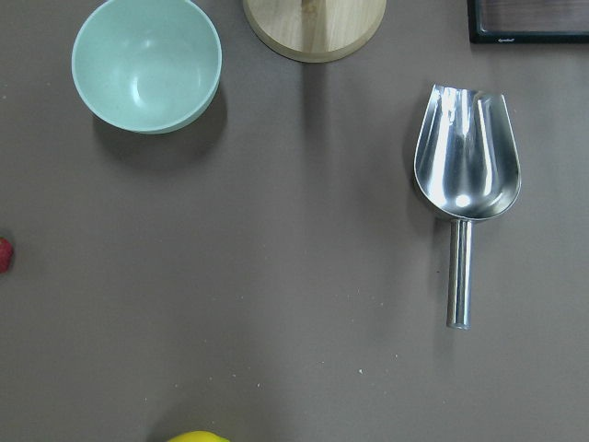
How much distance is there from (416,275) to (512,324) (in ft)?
0.34

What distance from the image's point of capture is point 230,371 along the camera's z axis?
404 millimetres

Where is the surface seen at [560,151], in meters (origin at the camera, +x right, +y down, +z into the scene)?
(0.270, -0.069, 0.432)

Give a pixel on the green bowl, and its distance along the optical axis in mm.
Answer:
[147, 65], 430 mm

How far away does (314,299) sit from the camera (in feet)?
1.35

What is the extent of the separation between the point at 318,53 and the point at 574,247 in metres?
0.32

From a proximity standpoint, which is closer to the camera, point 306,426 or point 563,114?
point 306,426

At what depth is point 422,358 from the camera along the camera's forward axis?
0.41 m

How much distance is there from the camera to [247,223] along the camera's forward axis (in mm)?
421

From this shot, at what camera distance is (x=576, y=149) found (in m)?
0.43

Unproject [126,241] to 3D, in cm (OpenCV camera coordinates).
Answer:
(-16.6, 2.2, 41.8)

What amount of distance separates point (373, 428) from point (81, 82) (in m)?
0.41

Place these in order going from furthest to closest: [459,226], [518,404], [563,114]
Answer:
1. [563,114]
2. [518,404]
3. [459,226]

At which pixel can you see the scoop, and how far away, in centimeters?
(467,165), 40.6 centimeters

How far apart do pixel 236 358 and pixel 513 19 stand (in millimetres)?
439

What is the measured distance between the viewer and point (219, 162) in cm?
42.9

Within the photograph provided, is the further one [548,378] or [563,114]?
[563,114]

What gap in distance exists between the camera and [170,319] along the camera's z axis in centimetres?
41.0

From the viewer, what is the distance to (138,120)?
0.42 m
